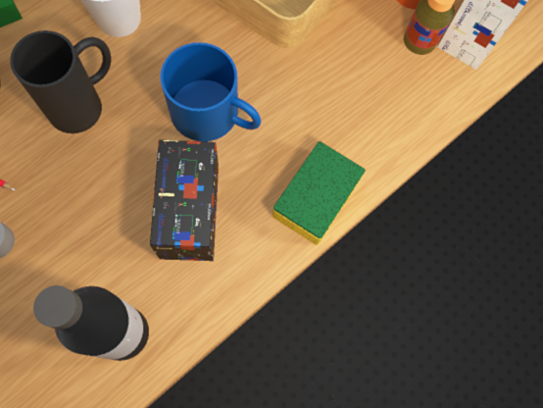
Tell me the distance between the camera and the cube seen at (1, 6). Measure in mm.
Answer: 708 millimetres
What's the as-the-crow-flies distance from the cube seen at (1, 6) to the mug seen at (204, 87)? Measure in mm.
Answer: 266 millimetres
Q: distance between the spot at (82, 11) and the spot at (464, 392)? Measure in mm.
Answer: 1237 millimetres
Would you say the spot at (82, 11) lies more than 560 millimetres from where the camera is? Return a boolean.
Answer: True
Depth-wise, which is further back, the spot at (145, 334) or the mug seen at (204, 87)?
Answer: The mug seen at (204, 87)
Let me know the depth of the spot at (464, 392). Measure in mm.
Answer: 1420 millimetres
From where this photo was taken, how far away is the spot at (51, 40)? Measure in mm.
Answer: 620 millimetres
what is distance of the spot at (115, 101) to the camera
Measure in mm.
Answer: 710 millimetres
